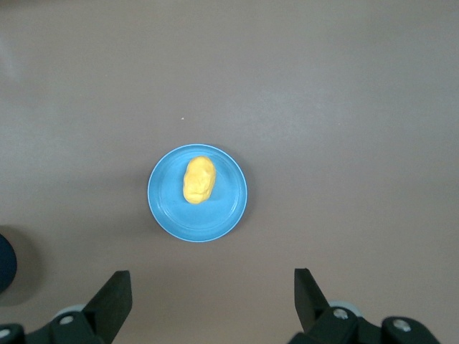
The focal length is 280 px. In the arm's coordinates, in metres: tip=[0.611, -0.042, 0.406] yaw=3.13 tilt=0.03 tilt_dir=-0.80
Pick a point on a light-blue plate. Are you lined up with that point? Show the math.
Light-blue plate: at (201, 222)
Going straight down, the gripper lands at: (228, 183)
Error right in the picture ~ -0.055 m
Error up in the picture ~ -0.080 m
Picture right, in the arm's axes = (cos(yaw), sin(yaw)) = (cos(3.13), sin(3.13)) = (-1.000, 0.012)
Picture up, in the arm's axes = (-sin(yaw), cos(yaw)) = (-0.012, -1.000)
Move = error right * picture right + error up * picture up = -0.055 * (-1.000, 0.012) + (-0.080) * (-0.012, -1.000) = (0.056, 0.079) m
Target = tip + move = (0.611, -0.042) + (0.056, 0.079) = (0.667, 0.037) m
Length of the move = sqrt(0.056**2 + 0.079**2) = 0.097 m
Lined up (within 0.02 m)? 0.097 >= 0.02, so no
